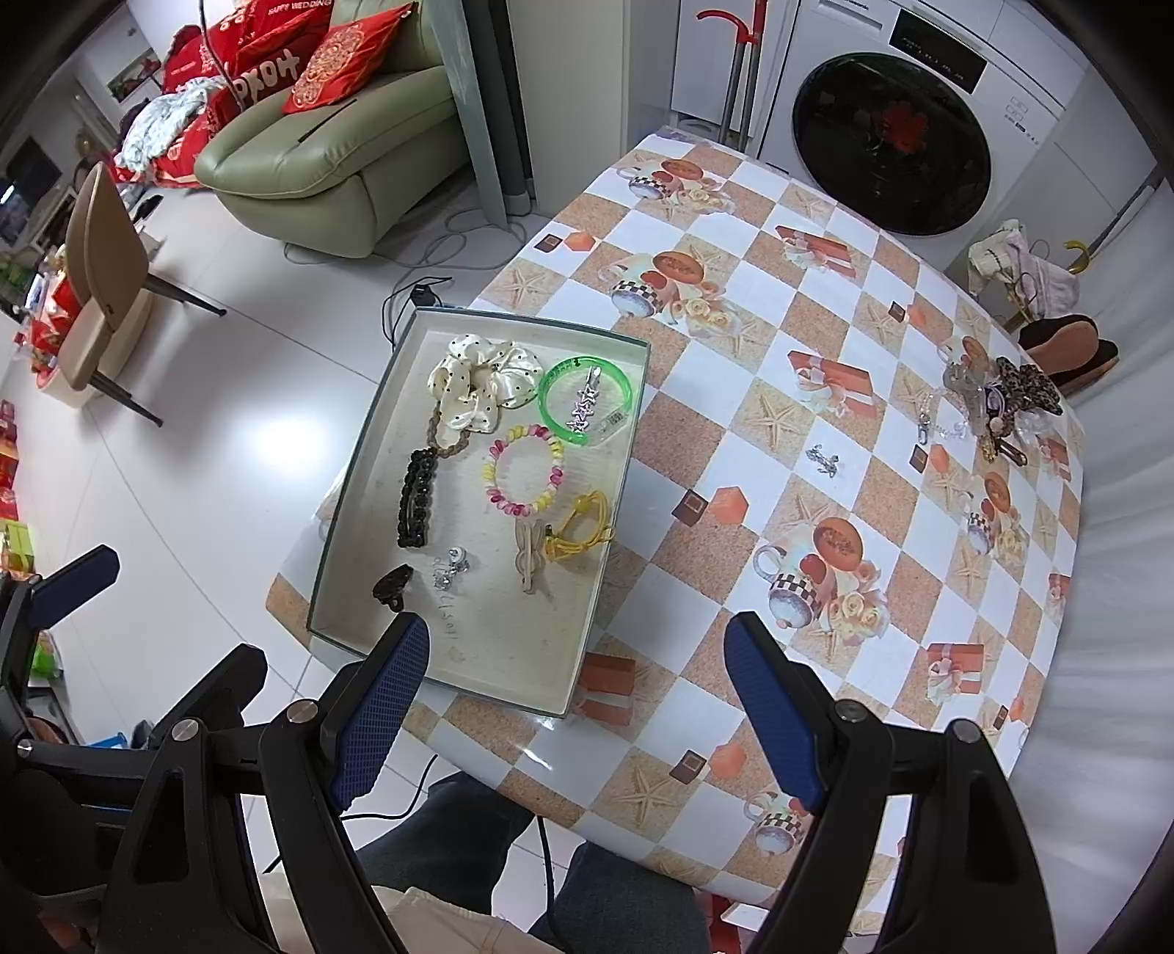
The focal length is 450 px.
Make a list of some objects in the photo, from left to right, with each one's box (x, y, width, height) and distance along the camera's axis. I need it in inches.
1. white tray: [308, 308, 341, 408]; 12.8 in
2. black hair claw clip: [372, 564, 41, 49]; 12.5 in
3. black beaded bracelet: [398, 448, 39, 100]; 13.1 in
4. silver hair clip: [434, 546, 35, 45]; 13.2 in
5. pink and yellow bracelet: [482, 424, 82, 94]; 13.6 in
6. yellow hair tie: [544, 491, 70, 70]; 13.1 in
7. silver hair clip: [567, 366, 35, 68]; 14.3 in

